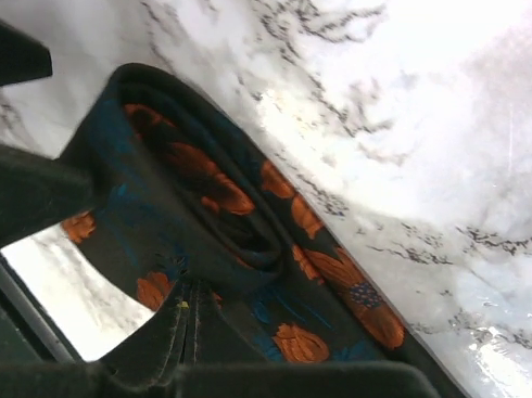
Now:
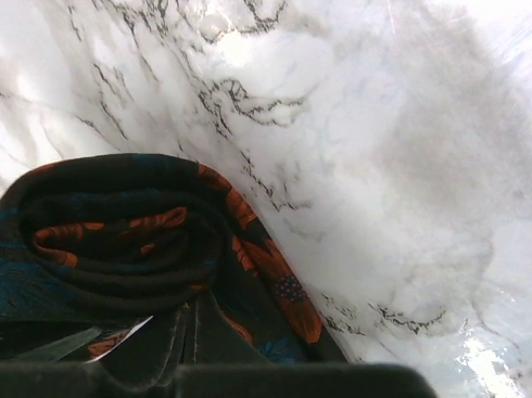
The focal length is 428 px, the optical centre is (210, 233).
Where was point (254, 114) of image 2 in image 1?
[325, 32]
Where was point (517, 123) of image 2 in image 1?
out of view
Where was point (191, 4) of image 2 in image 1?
out of view
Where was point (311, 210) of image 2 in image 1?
[390, 131]
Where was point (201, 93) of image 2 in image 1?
[264, 17]
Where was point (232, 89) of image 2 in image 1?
[300, 8]
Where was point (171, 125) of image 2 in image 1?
[229, 57]
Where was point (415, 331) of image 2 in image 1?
[511, 251]
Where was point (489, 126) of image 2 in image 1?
out of view
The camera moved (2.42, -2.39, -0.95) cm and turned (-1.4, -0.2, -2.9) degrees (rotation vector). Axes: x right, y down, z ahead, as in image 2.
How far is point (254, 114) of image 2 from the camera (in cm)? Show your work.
In image 1: (325, 32)
Lens distortion: small
With the camera's turn undone = (325, 32) rotated by (1.4, 0.2, 2.9) degrees = (338, 25)
Disparity in y = 25 − 114 = -89 px
Pixels from centre = 25 − 233 = -208 px
Depth = (focal length × move down − pixels from centre × move ahead) / disparity = (428 × (-2.39) − (-208) × (-0.95)) / (-89) = (-1022.92 − 197.6) / (-89) = -1220.52 / (-89) = 13.7 cm
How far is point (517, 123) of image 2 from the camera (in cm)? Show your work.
In image 1: out of view, so can't triangulate
Depth by eye ≈ 10.3 cm
